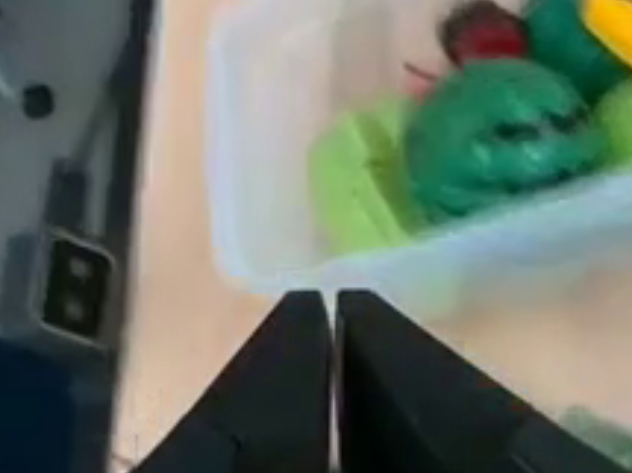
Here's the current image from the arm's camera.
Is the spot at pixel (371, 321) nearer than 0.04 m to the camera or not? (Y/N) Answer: N.
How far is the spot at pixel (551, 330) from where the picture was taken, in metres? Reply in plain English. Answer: Looking through the camera, the spot at pixel (551, 330) is about 0.328 m away.
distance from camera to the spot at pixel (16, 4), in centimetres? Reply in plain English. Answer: The depth of the spot at pixel (16, 4) is 197.5 cm.
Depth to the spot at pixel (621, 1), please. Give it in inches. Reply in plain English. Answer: The camera sees the spot at pixel (621, 1) at a depth of 11.6 in.
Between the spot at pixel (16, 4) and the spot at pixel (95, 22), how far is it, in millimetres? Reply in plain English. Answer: The distance of the spot at pixel (95, 22) from the spot at pixel (16, 4) is about 272 mm.
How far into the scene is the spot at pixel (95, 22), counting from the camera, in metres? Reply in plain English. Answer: The spot at pixel (95, 22) appears at a camera distance of 1.822 m.
